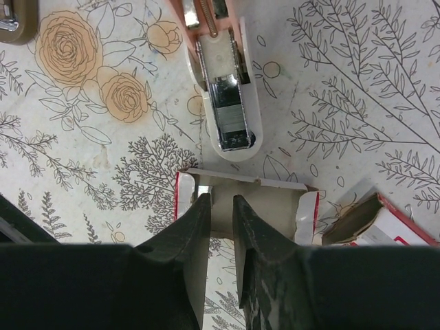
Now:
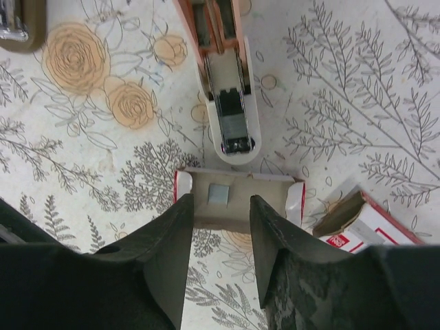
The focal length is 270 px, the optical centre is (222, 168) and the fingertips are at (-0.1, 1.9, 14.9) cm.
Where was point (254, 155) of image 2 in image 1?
[255, 151]
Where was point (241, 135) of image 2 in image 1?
[239, 129]
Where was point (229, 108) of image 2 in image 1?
[225, 98]
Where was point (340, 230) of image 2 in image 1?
[353, 238]
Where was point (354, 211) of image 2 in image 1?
[369, 216]
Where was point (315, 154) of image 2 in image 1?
[325, 151]
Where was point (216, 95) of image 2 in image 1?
[210, 83]
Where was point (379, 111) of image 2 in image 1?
[400, 101]
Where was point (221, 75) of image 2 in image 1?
[214, 61]
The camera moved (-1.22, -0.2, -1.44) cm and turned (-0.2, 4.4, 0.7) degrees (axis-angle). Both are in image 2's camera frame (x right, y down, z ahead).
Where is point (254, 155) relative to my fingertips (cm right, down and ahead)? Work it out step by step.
Match in image 1: (255, 151)
Lens distortion: small
Corrected for the turn = (255, 151) rotated by (0.2, -4.4, -0.7) degrees = (234, 150)
Disparity in x = 234 − 254 = -20 px
Pixels from centre = 234 − 222 = 12 px
Depth = (focal length × move right − pixels from centre × move ahead) / disparity = (270 × (-1.22) − 12 × (-1.44)) / (-20) = (-329.4 − (-17.28)) / (-20) = -312.12 / (-20) = 15.6 cm
Right of the camera = (x − centre x) × depth / focal length = (254 − 222) × 15.6 / 270 = 1.8 cm
Down from the camera = (y − centre y) × depth / focal length = (155 − 168) × 15.6 / 270 = -0.8 cm
From the fingertips = (right, down, depth) − fingertips = (1.8, -0.8, 15.6) − (-0.1, 1.9, 14.9) = (1.9, -2.7, 0.7) cm
Is that point where the fingertips would close? no
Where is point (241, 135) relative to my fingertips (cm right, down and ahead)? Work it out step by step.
Match in image 1: (239, 129)
Lens distortion: small
Corrected for the turn = (239, 129) rotated by (0.2, -4.4, -0.7) degrees = (218, 128)
Disparity in x = 218 − 241 = -23 px
Pixels from centre = 218 − 222 = -4 px
Depth = (focal length × move right − pixels from centre × move ahead) / disparity = (270 × (-1.22) − (-4) × (-1.44)) / (-23) = (-329.4 − 5.76) / (-23) = -335.16 / (-23) = 14.6 cm
Right of the camera = (x − centre x) × depth / focal length = (241 − 222) × 14.6 / 270 = 1.0 cm
Down from the camera = (y − centre y) × depth / focal length = (135 − 168) × 14.6 / 270 = -1.8 cm
From the fingertips = (right, down, depth) − fingertips = (1.0, -1.8, 14.6) − (-0.1, 1.9, 14.9) = (1.1, -3.7, -0.3) cm
Is that point where the fingertips would close? no
